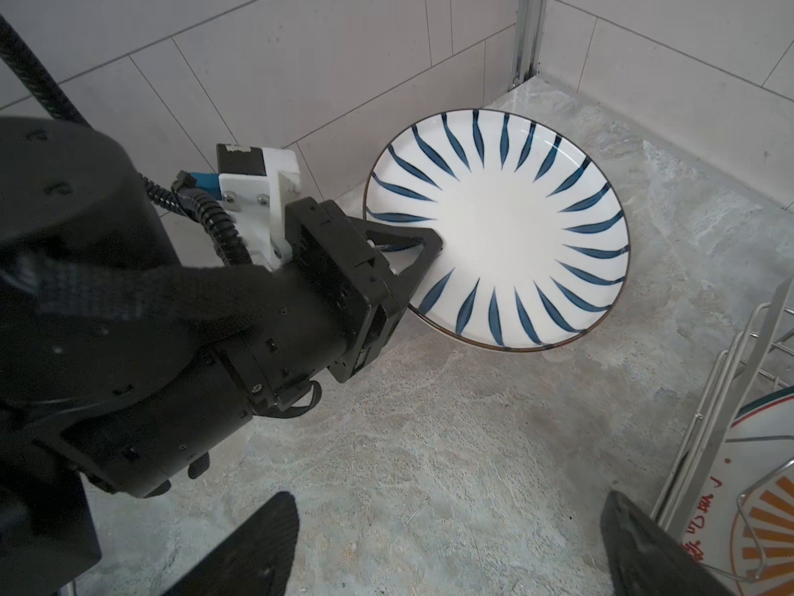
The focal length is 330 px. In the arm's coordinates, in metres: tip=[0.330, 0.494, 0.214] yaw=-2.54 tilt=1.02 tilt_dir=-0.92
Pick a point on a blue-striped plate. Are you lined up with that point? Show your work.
Blue-striped plate: at (501, 227)
Where the gripper would land if lowered straight down: (456, 530)
Error right in the picture ≈ 0.046 m
Error up in the picture ≈ 0.204 m
Picture right, in the arm's axes = (cos(yaw), sin(yaw)) = (cos(-2.54), sin(-2.54)) = (-0.824, -0.566)
Picture up, in the arm's axes = (-sin(yaw), cos(yaw)) = (0.566, -0.824)
Move = error right × picture right + error up × picture up = 0.046 × (-0.824, -0.566) + 0.204 × (0.566, -0.824) = (0.078, -0.194) m
Target = tip + move = (0.330, 0.494) + (0.078, -0.194) = (0.408, 0.300) m
Distance to move = √(0.078² + (-0.194)²) = 0.209 m
Lined up (within 0.02 m)? 0.209 ≥ 0.02, so no
